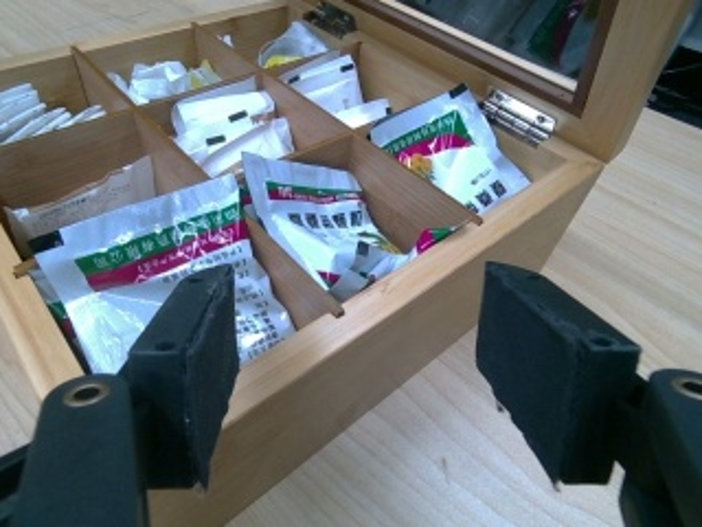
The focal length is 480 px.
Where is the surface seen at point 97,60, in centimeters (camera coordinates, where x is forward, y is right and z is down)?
(24.4, -13.5, -10.8)

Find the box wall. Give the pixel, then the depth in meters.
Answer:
[380,339], 0.156 meters

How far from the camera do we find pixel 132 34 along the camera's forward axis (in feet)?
0.844

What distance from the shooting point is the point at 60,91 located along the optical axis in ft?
0.787

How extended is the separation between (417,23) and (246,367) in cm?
21.1

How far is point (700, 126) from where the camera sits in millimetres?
1836

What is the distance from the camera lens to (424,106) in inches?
9.10

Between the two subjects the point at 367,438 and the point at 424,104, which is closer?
the point at 367,438

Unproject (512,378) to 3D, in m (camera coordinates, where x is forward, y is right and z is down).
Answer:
(0.089, 0.029, 0.021)

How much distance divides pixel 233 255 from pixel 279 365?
0.045 metres

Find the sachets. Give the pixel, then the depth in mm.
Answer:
(172, 249), 152 mm

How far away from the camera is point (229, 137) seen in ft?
0.723

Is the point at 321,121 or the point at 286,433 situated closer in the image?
the point at 286,433

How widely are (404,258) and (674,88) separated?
223.0cm

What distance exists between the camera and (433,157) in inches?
9.09

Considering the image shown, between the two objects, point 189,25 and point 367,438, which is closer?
point 367,438

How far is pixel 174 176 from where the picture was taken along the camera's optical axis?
199mm

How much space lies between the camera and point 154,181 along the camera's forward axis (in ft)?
0.722

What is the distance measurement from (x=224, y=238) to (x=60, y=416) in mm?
104
